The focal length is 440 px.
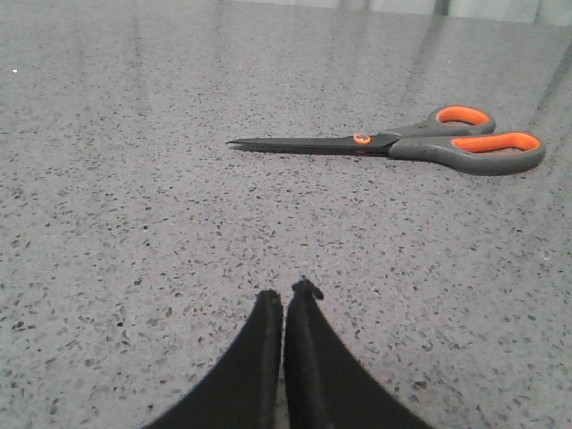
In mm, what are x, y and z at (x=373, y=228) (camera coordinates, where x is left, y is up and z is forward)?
(-42, -15, 212)

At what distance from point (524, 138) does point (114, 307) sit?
0.267m

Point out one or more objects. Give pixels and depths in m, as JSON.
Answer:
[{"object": "scissors", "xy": [420, 146], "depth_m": 0.269}]

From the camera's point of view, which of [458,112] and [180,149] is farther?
[458,112]

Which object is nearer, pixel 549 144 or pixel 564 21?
pixel 549 144

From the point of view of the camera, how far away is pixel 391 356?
0.155m

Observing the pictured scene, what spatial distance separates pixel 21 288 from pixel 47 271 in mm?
11

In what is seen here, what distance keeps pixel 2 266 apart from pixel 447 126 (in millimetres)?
266

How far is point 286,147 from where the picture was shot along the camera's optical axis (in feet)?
0.861

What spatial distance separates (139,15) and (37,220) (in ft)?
1.127

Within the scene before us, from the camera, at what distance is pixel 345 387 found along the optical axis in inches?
2.83

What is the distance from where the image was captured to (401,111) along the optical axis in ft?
1.086

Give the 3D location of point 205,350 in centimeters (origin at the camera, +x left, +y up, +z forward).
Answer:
(2.8, -5.2, 15.0)

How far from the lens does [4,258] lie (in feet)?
0.574

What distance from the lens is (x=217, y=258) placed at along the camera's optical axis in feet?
0.607

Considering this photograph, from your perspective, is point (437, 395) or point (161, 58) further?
point (161, 58)

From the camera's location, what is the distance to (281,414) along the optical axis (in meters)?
0.134

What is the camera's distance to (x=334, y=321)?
0.539 feet
